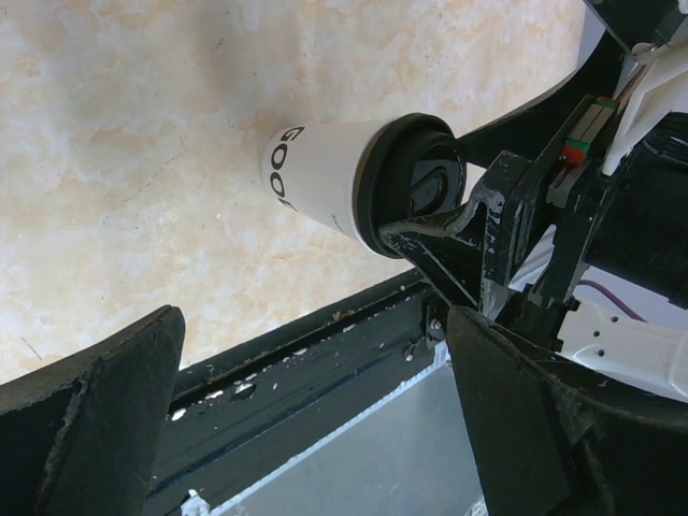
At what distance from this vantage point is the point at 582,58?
2.299 feet

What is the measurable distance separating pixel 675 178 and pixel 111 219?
0.289 meters

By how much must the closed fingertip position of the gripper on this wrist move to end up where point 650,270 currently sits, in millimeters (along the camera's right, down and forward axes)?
(126, -15, 34)

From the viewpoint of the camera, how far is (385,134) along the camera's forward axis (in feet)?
0.868

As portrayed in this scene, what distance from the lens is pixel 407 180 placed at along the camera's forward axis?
0.259 metres

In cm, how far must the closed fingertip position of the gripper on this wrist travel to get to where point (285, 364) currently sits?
29.4

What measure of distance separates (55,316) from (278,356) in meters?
0.197

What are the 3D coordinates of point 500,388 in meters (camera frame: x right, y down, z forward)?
(0.036, 0.030, 0.110)

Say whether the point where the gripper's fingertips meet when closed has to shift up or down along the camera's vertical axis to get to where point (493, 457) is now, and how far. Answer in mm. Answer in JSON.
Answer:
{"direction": "down", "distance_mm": 29}

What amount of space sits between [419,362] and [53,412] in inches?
21.53

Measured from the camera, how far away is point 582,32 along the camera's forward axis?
0.678 metres

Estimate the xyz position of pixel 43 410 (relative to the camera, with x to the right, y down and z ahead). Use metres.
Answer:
(-0.048, 0.024, 0.071)

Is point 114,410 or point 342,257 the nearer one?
point 114,410

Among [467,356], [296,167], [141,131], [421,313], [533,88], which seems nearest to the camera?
[467,356]

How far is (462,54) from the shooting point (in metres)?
0.494

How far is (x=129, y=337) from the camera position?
11.1 centimetres

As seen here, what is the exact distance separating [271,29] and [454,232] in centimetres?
22.7

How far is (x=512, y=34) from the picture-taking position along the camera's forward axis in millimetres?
550

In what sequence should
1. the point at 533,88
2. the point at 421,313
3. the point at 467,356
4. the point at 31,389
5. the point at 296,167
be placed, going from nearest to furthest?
the point at 31,389 → the point at 467,356 → the point at 296,167 → the point at 421,313 → the point at 533,88

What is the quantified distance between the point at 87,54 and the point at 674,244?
29.6 centimetres

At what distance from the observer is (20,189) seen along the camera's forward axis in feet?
0.802

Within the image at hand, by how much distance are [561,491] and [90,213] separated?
0.280 meters

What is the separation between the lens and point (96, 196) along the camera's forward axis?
274 mm

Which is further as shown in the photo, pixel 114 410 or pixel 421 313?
pixel 421 313

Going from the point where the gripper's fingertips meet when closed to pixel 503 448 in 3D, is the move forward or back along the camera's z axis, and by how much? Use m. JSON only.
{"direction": "back", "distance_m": 0.041}

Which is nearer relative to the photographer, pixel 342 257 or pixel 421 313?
pixel 342 257

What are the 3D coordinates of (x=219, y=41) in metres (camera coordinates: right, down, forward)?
(-0.083, -0.144, 0.303)
